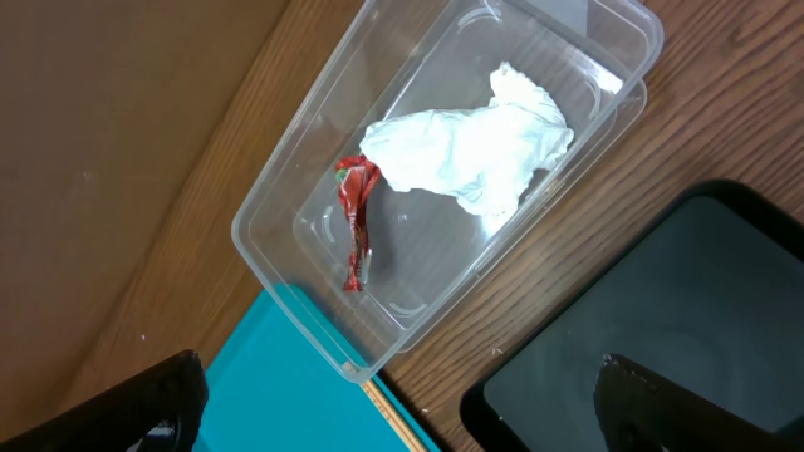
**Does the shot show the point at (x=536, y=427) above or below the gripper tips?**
Below

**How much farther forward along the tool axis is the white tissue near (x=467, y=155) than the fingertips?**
25.8 cm

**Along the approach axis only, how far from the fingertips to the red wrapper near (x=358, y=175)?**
30.8 cm

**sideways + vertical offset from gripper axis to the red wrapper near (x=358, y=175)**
Left: 4.1 cm / down: 5.0 cm

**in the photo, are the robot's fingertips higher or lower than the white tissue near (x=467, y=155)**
Lower

